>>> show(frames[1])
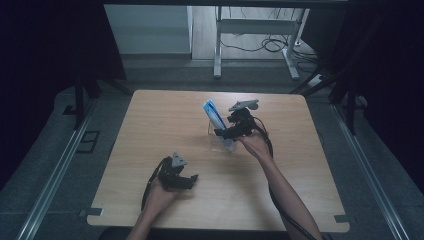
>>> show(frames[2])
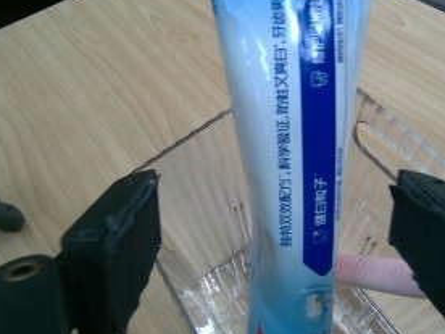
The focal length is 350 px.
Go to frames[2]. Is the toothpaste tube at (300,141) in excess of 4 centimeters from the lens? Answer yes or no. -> yes
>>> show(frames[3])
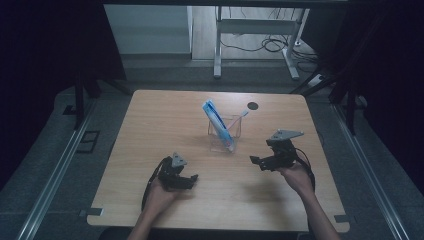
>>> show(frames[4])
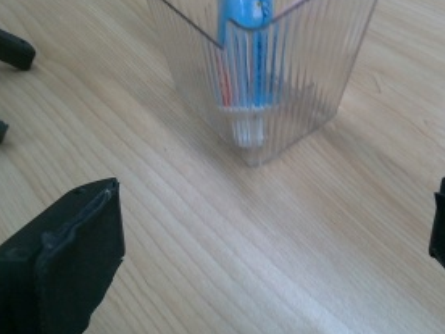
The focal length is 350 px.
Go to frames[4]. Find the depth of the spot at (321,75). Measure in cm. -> Roughly 19.1 centimeters from the viewpoint.
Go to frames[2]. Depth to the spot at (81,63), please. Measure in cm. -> It's 34.1 centimeters away.
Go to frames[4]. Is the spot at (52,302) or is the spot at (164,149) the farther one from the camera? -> Probably the spot at (164,149).
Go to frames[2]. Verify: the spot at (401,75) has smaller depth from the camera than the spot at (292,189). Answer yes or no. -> no
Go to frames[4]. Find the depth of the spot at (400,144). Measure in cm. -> Somewhere near 22.8 centimeters.
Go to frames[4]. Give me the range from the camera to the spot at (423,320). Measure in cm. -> It's 16.8 centimeters away.
